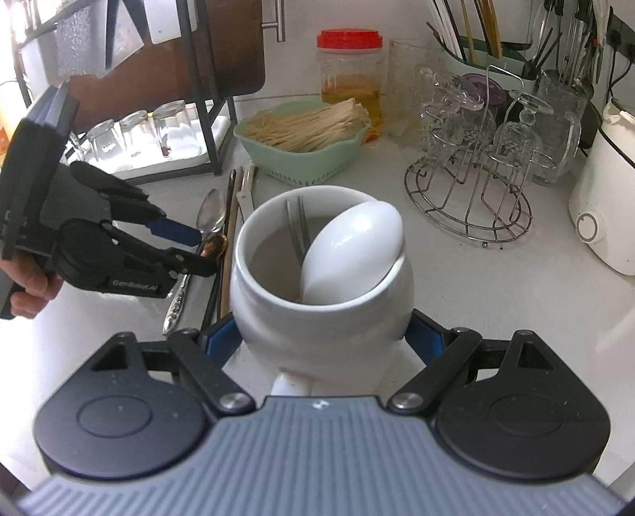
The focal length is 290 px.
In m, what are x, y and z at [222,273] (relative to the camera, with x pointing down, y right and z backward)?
(0.025, -0.088, -0.246)

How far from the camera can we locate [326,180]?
0.34 metres

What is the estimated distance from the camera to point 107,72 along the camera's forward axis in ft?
0.83

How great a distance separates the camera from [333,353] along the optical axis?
0.305ft

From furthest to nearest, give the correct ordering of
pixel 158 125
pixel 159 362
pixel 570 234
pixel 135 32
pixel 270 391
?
pixel 158 125, pixel 570 234, pixel 135 32, pixel 270 391, pixel 159 362

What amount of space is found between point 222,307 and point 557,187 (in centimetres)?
48.1

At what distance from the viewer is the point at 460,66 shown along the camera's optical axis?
0.30 m

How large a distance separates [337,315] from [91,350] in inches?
10.03

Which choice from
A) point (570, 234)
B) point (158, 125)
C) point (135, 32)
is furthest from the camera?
point (158, 125)

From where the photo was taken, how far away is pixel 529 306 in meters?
0.22

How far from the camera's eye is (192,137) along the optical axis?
1.264 feet

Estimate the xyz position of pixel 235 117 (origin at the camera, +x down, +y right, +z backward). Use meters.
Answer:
(-0.217, -0.147, -0.454)

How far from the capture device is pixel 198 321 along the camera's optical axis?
22.2cm

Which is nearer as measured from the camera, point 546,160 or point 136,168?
point 546,160

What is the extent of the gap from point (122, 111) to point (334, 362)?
1.582 ft

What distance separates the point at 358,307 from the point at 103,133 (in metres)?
0.49

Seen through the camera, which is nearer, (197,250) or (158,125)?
(197,250)

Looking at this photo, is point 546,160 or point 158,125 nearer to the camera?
point 546,160

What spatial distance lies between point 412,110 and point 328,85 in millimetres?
129

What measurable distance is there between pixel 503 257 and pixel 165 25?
1.449 feet

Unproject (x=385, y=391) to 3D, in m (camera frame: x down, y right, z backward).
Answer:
(0.098, 0.042, -0.174)

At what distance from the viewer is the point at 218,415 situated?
0.174 ft

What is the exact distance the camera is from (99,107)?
0.33 meters
